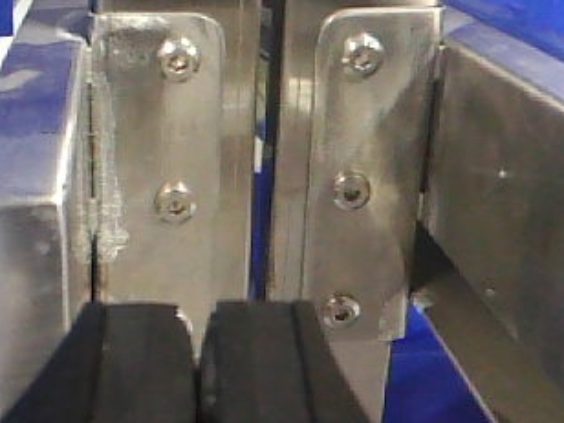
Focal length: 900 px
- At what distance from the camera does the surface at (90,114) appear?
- 26.8 centimeters
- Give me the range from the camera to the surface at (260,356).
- 9.7 centimeters
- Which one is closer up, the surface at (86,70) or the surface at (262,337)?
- the surface at (262,337)
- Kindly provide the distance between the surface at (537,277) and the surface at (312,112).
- 8.8 centimeters
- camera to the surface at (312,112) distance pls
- 29.8 centimeters
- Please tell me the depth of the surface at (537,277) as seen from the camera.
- 25.1 centimeters
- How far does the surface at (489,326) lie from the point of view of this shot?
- 30.6 centimeters
